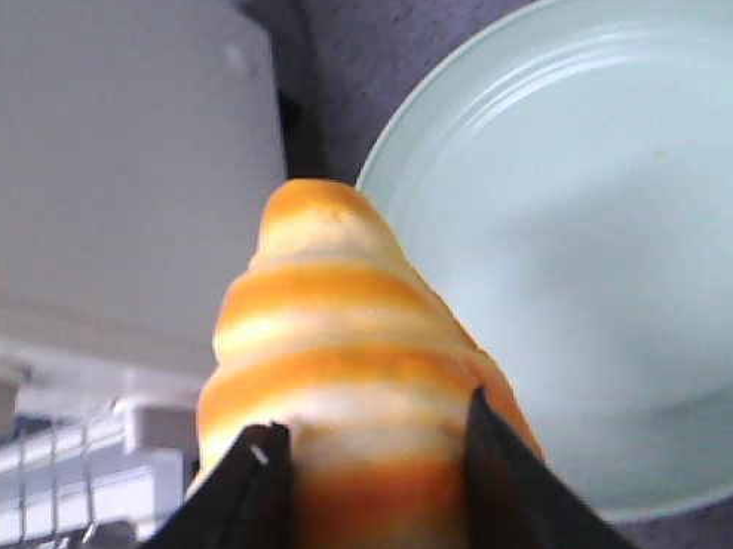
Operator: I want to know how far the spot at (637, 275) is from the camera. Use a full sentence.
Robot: The photo places the spot at (637, 275) at a depth of 25.6 centimetres.
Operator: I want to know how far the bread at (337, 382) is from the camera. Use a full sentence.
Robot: The photo places the bread at (337, 382) at a depth of 10.4 centimetres.
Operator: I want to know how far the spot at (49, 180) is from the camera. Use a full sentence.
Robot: The photo places the spot at (49, 180) at a depth of 22.2 centimetres.
